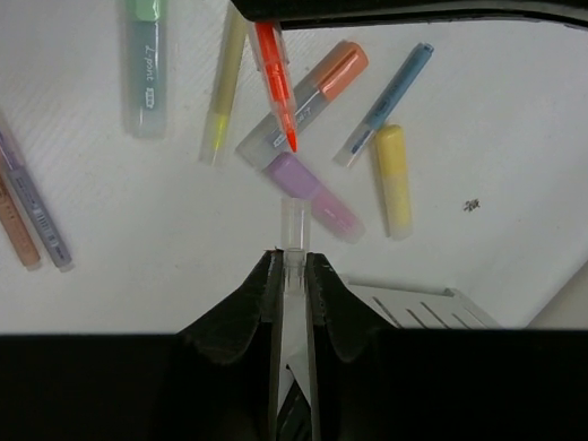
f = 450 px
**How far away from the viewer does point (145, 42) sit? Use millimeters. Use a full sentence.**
The range from the camera to point (145, 42) is 262 mm.

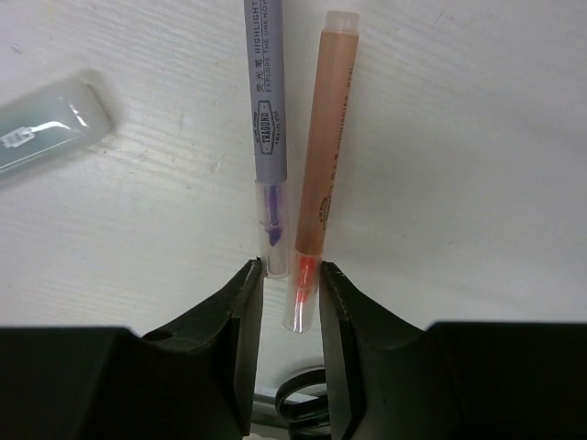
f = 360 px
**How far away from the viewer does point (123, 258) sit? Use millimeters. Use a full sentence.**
The range from the camera to point (123, 258) is 166 mm.

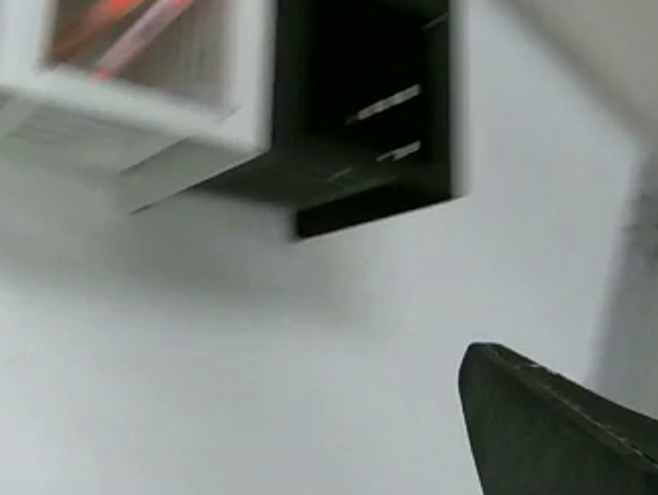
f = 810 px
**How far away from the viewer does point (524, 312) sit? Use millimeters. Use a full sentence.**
The range from the camera to point (524, 312) is 587 mm.

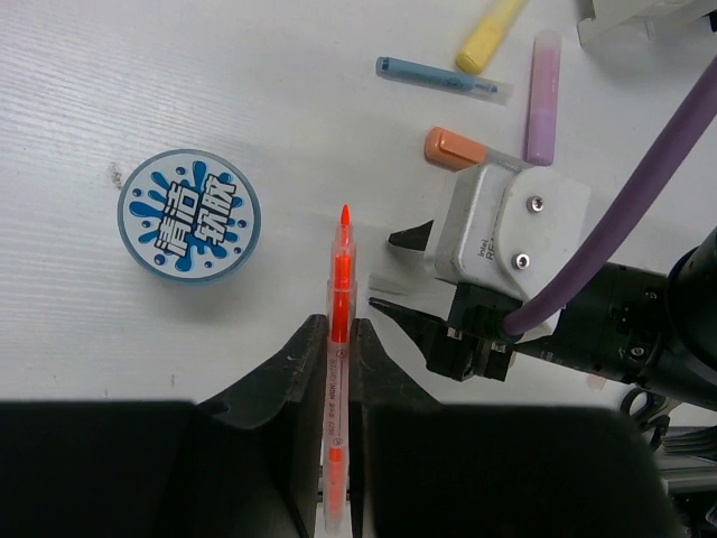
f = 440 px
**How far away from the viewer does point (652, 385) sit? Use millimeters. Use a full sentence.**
The range from the camera to point (652, 385) is 196 mm.

